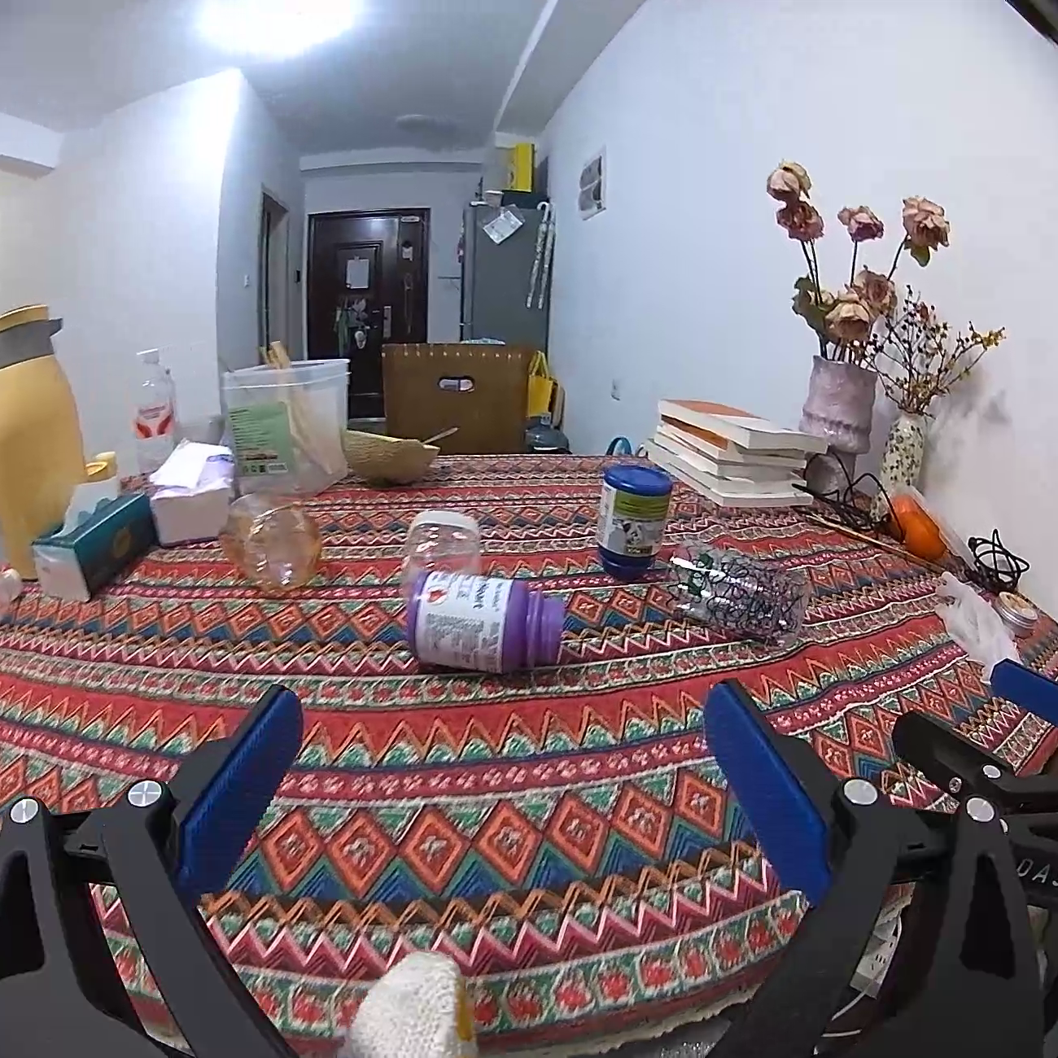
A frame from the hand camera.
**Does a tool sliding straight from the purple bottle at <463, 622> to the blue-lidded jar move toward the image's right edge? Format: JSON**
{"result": "yes"}

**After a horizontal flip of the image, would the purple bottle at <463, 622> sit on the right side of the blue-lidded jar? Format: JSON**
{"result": "yes"}

